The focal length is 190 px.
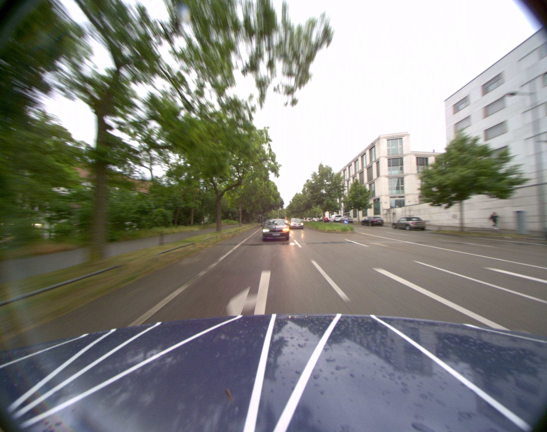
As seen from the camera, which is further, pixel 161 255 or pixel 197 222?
pixel 197 222

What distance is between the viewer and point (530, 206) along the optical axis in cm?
1619

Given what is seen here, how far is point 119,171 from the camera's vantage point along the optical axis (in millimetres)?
5476

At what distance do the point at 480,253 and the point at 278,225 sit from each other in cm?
1130

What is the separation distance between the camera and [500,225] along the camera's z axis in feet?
60.2

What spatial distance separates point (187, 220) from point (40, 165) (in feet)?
41.7

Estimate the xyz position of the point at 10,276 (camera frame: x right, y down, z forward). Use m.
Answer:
(-7.35, 1.61, 5.34)

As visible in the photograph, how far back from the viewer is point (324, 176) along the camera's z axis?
23.1 m

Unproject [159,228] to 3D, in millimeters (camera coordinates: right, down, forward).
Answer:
(-10195, 937, 16940)

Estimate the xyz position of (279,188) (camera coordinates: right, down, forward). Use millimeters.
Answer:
(1176, -6353, 41429)

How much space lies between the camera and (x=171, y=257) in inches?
281

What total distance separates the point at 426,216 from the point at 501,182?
15177mm

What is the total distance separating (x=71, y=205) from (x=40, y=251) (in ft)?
15.8

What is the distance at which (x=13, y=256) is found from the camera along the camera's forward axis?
6800 millimetres

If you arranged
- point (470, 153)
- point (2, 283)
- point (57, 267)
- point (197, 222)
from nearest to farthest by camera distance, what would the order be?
point (2, 283) < point (57, 267) < point (470, 153) < point (197, 222)

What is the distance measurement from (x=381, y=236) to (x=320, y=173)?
36.6 feet

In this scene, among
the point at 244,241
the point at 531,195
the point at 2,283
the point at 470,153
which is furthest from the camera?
the point at 531,195

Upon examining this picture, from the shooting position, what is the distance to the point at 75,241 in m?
9.07

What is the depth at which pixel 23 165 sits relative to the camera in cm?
1246

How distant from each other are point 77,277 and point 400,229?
25696 mm

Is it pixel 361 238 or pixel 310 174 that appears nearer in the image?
pixel 361 238

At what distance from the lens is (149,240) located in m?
12.8

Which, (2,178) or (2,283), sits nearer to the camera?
(2,283)
